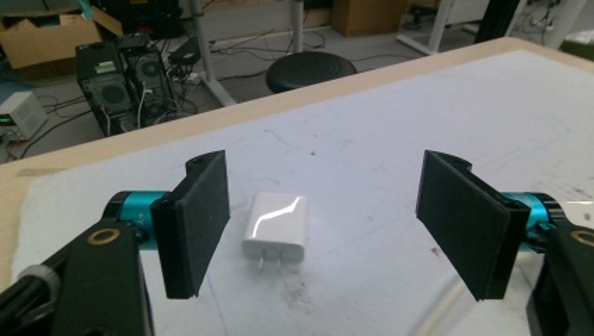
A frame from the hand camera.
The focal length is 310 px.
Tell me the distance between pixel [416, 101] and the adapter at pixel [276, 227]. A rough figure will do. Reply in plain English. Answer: A straight line from pixel [416, 101] to the adapter at pixel [276, 227] would be 0.30 metres long.
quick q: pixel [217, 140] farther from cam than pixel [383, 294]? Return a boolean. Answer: True
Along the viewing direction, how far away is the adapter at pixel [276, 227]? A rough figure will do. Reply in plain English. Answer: From the lens, the adapter at pixel [276, 227] is about 0.23 metres away.
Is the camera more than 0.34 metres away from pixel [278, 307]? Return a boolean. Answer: False
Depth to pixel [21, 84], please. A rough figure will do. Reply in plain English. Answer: The camera depth at pixel [21, 84] is 1.84 metres.
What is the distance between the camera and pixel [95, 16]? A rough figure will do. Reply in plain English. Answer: In this image, the depth of pixel [95, 16] is roughly 1.93 metres.
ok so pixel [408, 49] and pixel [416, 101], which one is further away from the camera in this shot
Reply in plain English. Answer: Depth comparison of pixel [408, 49] and pixel [416, 101]: the farther is pixel [408, 49].
